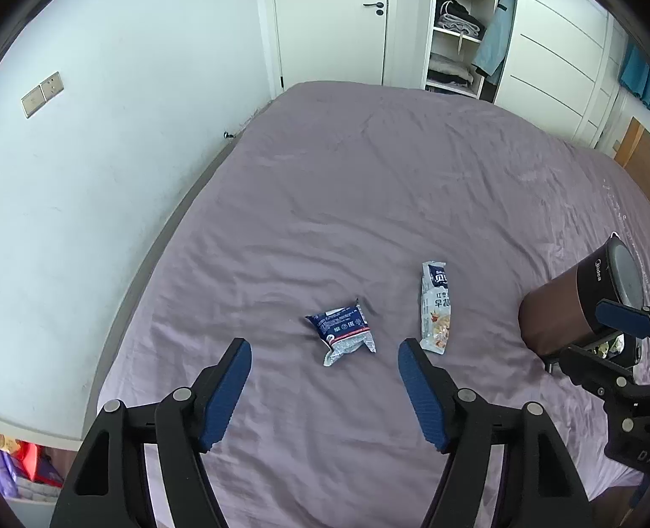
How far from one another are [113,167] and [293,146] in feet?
2.477

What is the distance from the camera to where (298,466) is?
246 millimetres

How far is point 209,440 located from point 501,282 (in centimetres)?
48.9

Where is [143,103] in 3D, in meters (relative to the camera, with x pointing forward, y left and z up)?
(0.747, 0.767, 0.697)

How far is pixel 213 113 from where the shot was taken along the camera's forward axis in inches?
48.84

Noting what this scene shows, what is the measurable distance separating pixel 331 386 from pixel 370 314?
0.384ft

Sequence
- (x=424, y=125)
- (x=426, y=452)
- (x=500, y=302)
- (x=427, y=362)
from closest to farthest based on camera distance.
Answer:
1. (x=427, y=362)
2. (x=426, y=452)
3. (x=500, y=302)
4. (x=424, y=125)

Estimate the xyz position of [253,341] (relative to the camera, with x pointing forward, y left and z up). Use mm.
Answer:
(342, 100, -107)

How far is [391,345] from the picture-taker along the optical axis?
0.341 meters

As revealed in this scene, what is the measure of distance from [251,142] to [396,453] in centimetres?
75.6

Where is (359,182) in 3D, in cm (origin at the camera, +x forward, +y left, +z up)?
(52.2, -7.1, 17.1)

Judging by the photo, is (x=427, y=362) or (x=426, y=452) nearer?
(x=427, y=362)

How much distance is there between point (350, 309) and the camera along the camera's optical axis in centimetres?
34.9

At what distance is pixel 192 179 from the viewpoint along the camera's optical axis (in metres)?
1.237

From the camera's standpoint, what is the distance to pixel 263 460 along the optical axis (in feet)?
0.817

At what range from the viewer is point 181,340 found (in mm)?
337

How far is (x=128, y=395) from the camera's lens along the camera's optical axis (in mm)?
285

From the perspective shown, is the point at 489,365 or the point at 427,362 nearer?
the point at 427,362

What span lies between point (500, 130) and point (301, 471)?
1.119 m

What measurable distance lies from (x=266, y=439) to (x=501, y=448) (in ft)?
1.109

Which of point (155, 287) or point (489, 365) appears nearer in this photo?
point (489, 365)

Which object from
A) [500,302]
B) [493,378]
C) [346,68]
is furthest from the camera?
[346,68]

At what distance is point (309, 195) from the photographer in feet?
1.642
